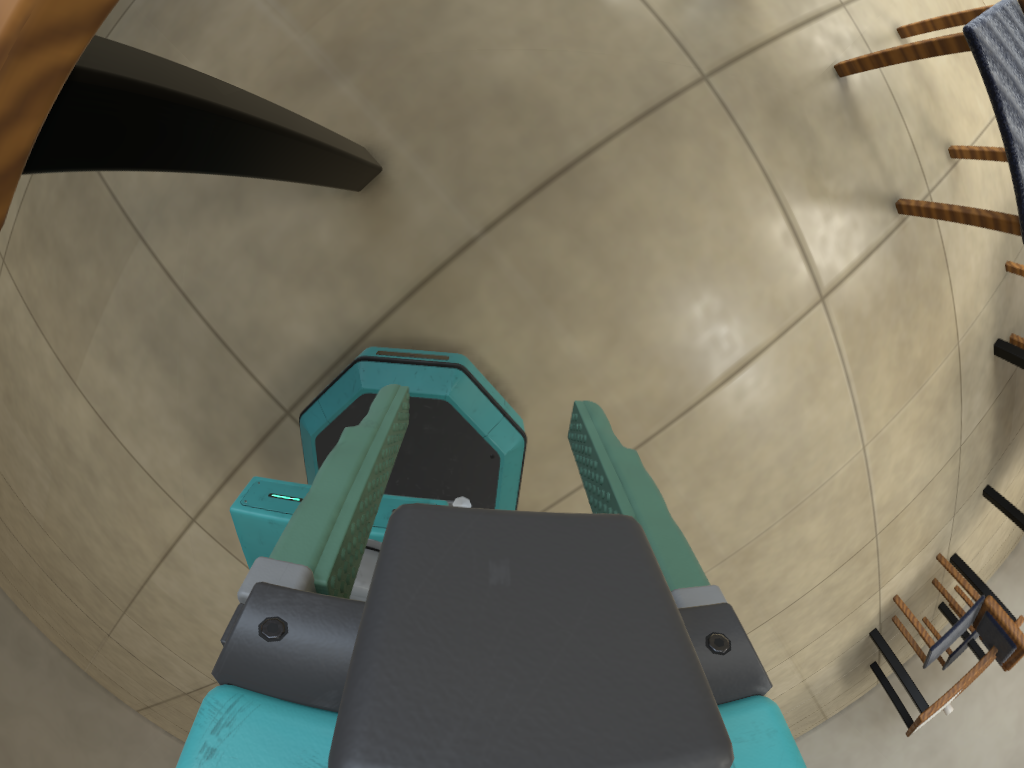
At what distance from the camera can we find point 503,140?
0.72 m

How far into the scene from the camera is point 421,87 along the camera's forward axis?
26.34 inches

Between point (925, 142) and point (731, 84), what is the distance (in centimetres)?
75.7

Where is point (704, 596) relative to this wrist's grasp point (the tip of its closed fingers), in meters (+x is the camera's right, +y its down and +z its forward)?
(0.048, 0.032, -0.095)

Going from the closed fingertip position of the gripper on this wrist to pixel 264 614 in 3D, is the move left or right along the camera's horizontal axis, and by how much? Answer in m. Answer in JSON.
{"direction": "left", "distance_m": 0.028}

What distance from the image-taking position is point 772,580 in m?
1.25

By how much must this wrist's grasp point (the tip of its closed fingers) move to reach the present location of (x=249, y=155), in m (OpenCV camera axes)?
(-0.244, -0.231, 0.147)

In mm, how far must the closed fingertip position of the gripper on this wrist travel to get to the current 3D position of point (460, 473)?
658

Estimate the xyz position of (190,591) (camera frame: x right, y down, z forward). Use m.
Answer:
(-1.227, 0.792, 1.167)

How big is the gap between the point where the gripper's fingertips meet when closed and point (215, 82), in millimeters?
367

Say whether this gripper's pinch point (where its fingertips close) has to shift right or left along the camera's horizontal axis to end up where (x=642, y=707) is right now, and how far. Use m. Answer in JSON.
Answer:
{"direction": "right", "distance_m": 0.019}

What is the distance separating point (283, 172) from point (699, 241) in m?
0.78

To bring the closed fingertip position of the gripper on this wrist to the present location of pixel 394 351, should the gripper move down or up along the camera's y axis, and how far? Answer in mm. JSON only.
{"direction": "up", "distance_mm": 74}

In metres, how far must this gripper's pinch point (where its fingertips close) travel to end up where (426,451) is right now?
0.64

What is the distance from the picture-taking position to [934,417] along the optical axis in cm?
104.5

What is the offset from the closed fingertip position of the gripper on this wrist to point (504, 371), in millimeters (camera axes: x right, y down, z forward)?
(-7, -37, 730)

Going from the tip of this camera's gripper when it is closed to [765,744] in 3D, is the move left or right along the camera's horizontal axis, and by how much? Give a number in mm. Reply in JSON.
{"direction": "right", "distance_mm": 42}

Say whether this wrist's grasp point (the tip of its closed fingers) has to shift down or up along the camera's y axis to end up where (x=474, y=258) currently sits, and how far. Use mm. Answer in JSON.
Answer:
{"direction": "up", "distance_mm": 256}

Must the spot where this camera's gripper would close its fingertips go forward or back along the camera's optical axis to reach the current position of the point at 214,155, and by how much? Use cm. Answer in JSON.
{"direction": "forward", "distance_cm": 9.8}

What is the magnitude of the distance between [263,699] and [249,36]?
109.4 centimetres
